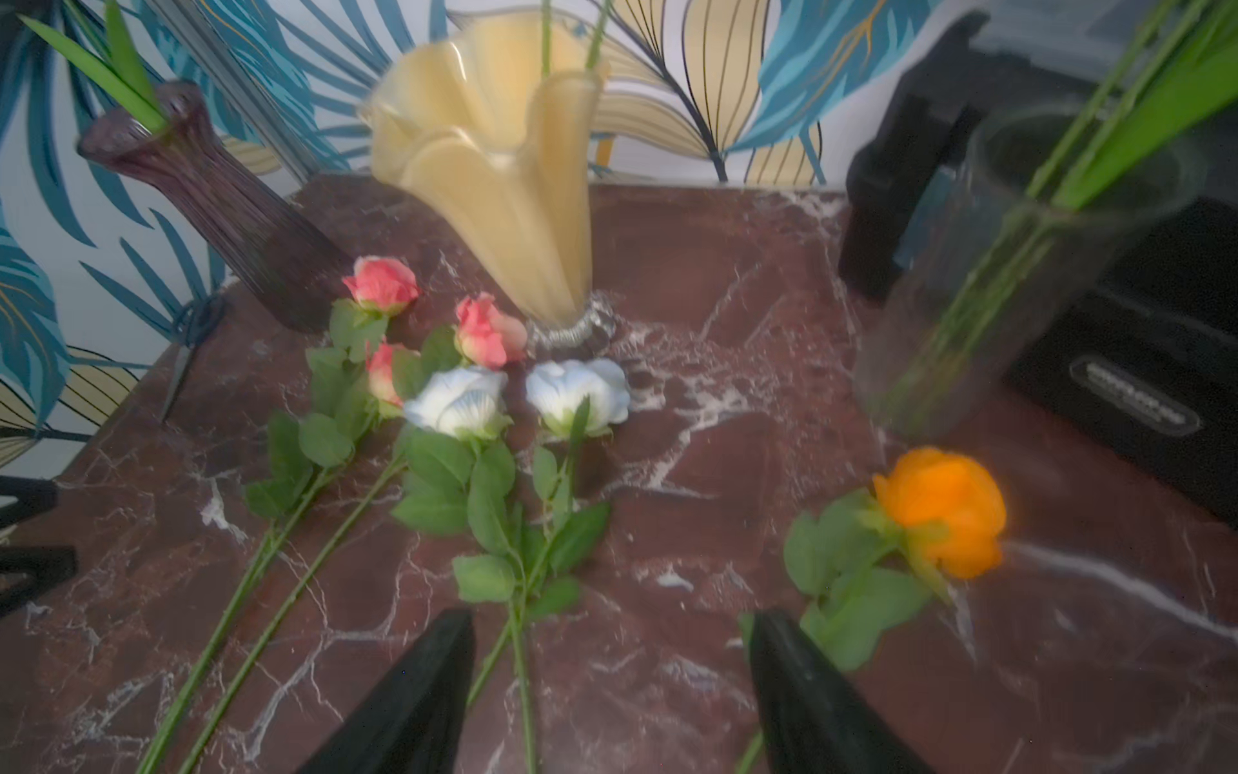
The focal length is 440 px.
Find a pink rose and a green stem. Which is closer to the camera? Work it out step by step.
Pink rose: at (492, 337), depth ≈ 39.9 cm
Green stem: at (213, 721), depth ≈ 31.9 cm
Depths: 31.9 < 39.9
Closer: green stem
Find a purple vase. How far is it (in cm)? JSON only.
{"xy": [290, 264], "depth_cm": 44.7}
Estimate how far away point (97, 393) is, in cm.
53.4
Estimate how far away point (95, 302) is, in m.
0.521
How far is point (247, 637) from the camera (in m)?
0.348
